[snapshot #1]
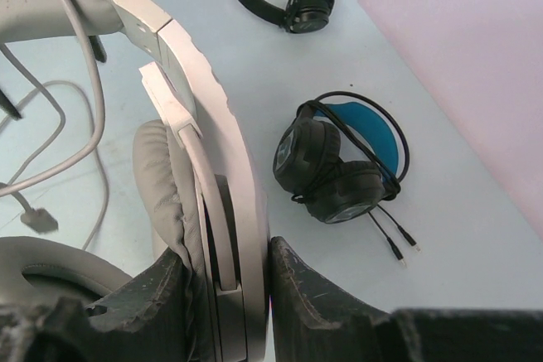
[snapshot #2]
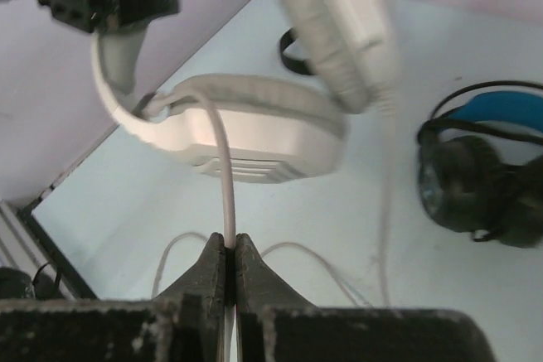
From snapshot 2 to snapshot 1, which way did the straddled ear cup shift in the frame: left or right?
Left

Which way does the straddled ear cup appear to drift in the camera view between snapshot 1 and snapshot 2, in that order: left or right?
Right

